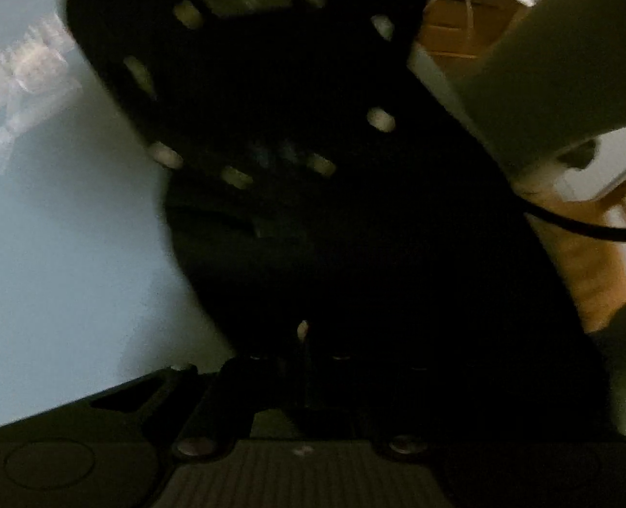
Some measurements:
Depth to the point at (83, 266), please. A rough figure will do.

That's 0.17 m.

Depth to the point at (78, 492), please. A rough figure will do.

That's 0.04 m.

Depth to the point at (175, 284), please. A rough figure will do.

That's 0.18 m.

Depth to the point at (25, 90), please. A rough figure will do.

That's 0.22 m.

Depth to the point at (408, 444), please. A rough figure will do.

That's 0.06 m.

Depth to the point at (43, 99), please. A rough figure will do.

That's 0.22 m.

